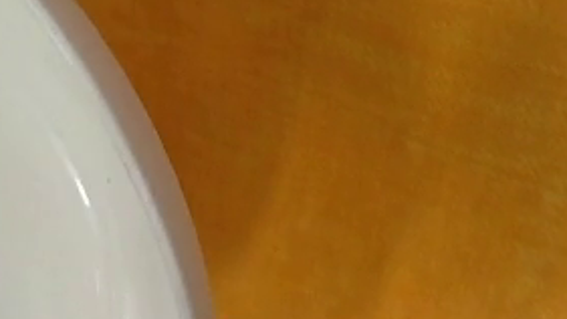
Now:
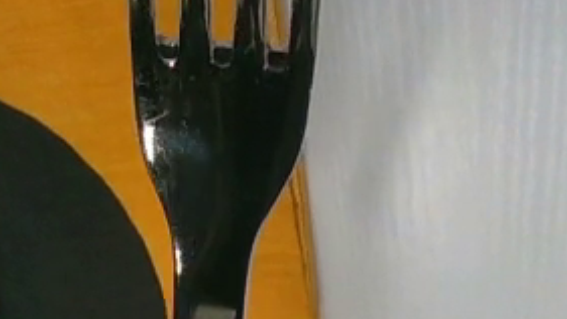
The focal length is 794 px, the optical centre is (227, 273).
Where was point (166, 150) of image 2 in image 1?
moved
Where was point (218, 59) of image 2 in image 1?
moved
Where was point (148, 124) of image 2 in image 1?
moved
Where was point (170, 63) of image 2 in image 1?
moved
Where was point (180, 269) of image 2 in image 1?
moved
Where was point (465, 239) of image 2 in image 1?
out of view
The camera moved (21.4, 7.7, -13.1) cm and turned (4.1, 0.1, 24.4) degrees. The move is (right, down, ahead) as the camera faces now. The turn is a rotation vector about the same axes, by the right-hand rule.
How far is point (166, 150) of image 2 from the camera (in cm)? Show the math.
Same point in image 1: it moved, so can't triangulate
Depth by eye ≈ 11.2 cm
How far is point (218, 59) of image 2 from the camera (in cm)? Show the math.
Same point in image 1: it moved, so can't triangulate
Depth by eye ≈ 10.6 cm
